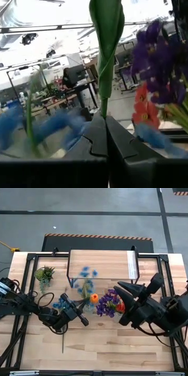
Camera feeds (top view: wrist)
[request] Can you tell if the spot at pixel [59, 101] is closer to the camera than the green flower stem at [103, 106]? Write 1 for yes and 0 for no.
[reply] 0
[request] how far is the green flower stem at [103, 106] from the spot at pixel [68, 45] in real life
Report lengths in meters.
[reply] 5.16
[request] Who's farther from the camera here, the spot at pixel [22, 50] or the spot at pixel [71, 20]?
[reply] spot at pixel [22, 50]
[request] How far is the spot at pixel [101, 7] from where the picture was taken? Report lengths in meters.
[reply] 0.09
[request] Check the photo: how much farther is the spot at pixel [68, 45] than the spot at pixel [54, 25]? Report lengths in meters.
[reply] 1.37
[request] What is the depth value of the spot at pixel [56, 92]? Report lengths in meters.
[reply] 3.82
